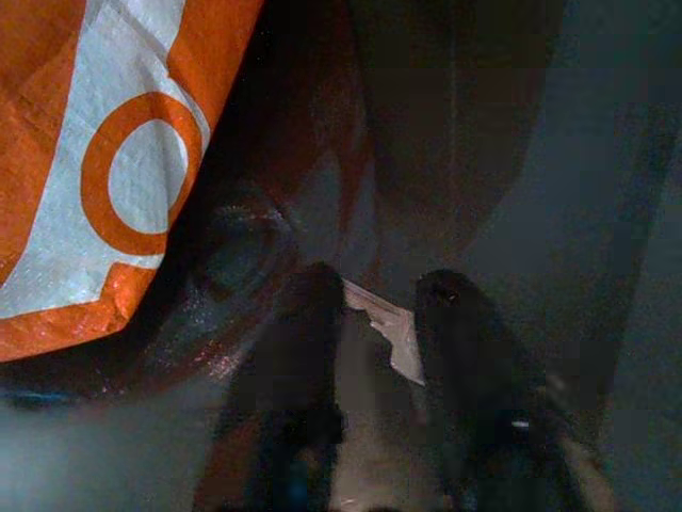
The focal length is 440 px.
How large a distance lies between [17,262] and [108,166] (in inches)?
1.73

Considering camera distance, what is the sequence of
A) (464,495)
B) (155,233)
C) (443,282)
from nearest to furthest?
1. (464,495)
2. (443,282)
3. (155,233)

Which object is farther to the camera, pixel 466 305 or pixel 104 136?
pixel 104 136

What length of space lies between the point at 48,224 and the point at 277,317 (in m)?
0.114

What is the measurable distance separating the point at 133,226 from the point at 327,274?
0.348ft

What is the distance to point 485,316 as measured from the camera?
0.078m

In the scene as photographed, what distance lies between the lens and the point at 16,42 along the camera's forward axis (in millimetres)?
120

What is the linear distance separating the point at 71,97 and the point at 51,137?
0.046ft

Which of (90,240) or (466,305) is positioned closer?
(466,305)

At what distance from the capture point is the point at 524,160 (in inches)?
6.50

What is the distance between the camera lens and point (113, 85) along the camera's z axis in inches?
5.72

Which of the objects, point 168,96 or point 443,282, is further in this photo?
point 168,96

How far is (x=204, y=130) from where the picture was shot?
18.6 centimetres

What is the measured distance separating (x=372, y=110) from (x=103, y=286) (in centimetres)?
13.7

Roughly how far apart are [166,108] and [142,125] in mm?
13

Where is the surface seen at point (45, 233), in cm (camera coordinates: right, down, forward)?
(-10.0, -0.9, 14.6)

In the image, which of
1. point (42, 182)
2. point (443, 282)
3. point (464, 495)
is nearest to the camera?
point (464, 495)

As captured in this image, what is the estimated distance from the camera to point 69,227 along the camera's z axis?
0.151 m

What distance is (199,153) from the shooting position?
0.614 ft

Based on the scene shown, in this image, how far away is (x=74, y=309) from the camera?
0.166 metres

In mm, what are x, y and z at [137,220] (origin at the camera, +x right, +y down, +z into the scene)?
(-79, -16, 168)

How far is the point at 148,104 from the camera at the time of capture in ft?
0.522

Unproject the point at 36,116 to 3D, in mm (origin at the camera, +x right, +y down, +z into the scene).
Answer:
(-92, -44, 130)
